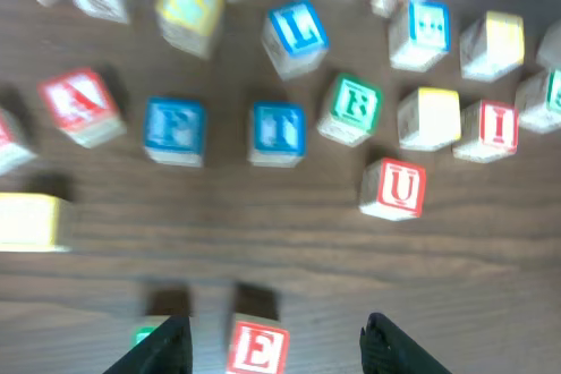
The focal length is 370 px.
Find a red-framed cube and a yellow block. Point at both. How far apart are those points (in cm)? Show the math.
Red-framed cube: pixel (76, 96), depth ~ 20.3 cm
Yellow block: pixel (20, 214), depth ~ 19.0 cm
Gap across the image ~ 6.9 cm
Depth gap = 20.3 - 19.0 = 1.3 cm
Straight-line distance = sqrt(gap across the image**2 + depth gap**2) = sqrt(6.9**2 + 1.3**2) = 7.0 cm
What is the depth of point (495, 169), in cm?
28.2
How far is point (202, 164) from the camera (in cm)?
24.1
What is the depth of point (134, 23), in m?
0.24
